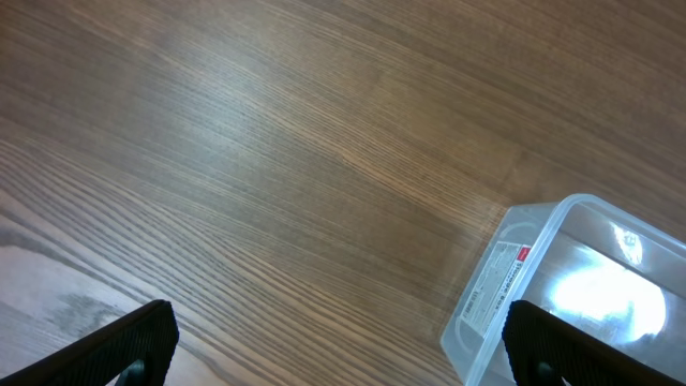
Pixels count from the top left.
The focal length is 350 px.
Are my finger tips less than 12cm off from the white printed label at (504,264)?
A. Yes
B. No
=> B
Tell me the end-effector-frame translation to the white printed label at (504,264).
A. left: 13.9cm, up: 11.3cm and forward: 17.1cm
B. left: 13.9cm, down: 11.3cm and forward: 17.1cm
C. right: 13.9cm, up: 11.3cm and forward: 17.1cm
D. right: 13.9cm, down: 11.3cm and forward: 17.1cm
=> D
